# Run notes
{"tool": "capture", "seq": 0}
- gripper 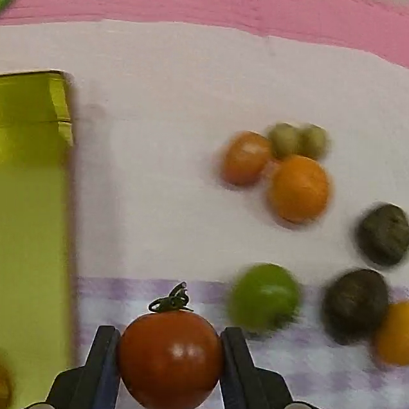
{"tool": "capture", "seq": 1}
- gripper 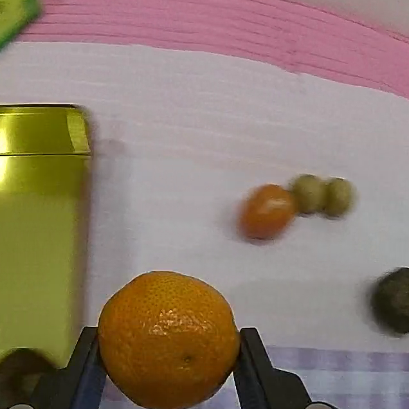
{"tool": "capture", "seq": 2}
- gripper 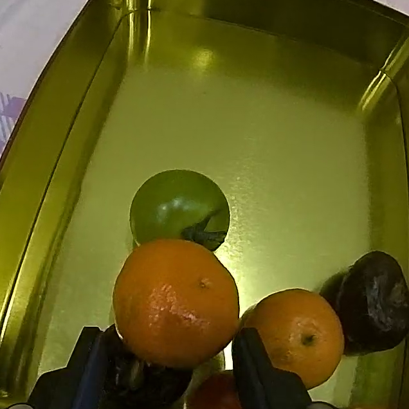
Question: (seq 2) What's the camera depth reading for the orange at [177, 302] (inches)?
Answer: 4.3 inches

